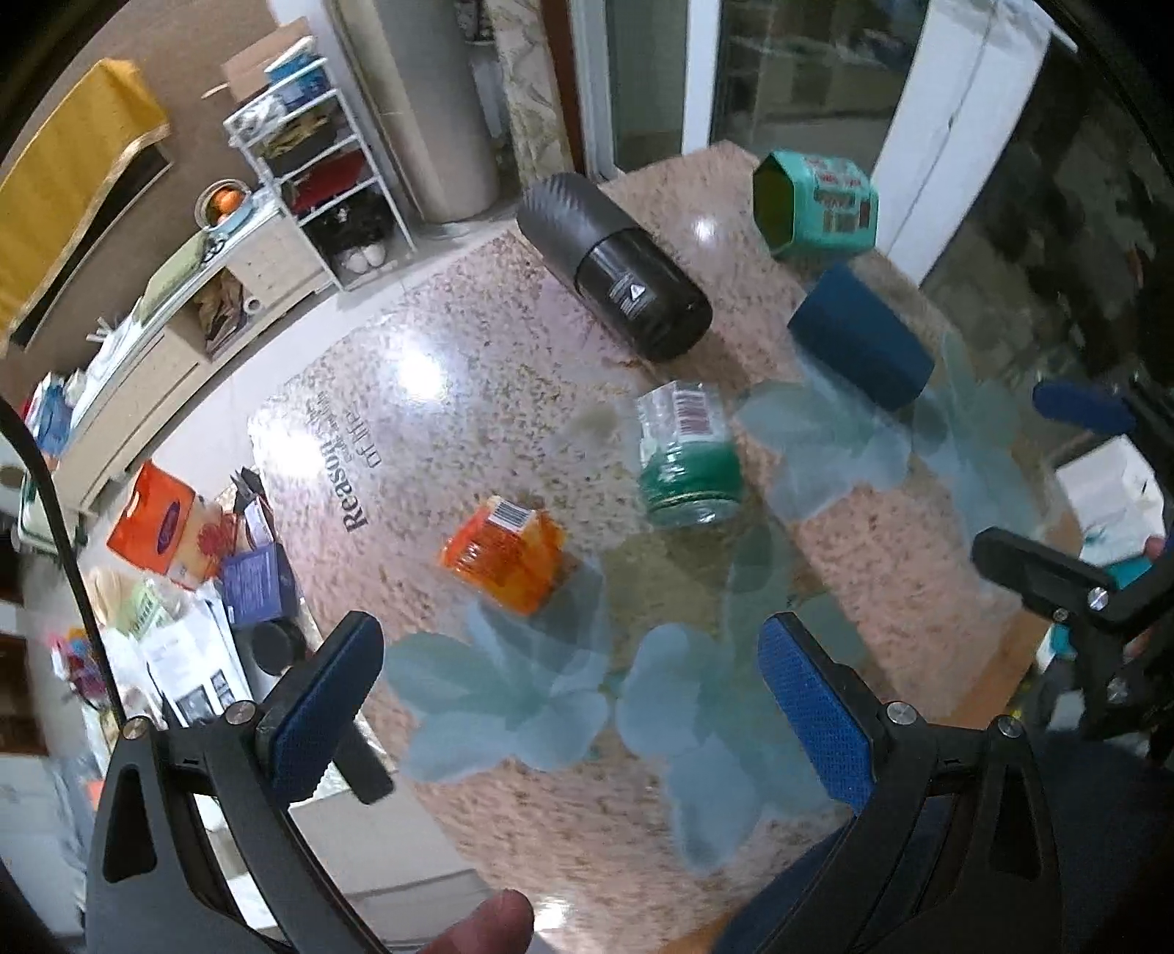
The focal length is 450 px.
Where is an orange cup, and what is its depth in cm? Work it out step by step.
Position in the image: (505, 551)
Opposite edges: (483, 592), (538, 510)
Apparent size = sqrt((538 - 483)^2 + (592 - 510)^2) = 99 px
Physical size: about 5.6 cm
Depth = focal length * physical size / apparent size = 450 * 5.6 / 99 = 25.5 cm
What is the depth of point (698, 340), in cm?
32.2
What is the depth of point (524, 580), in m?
0.245
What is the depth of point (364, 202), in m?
1.239
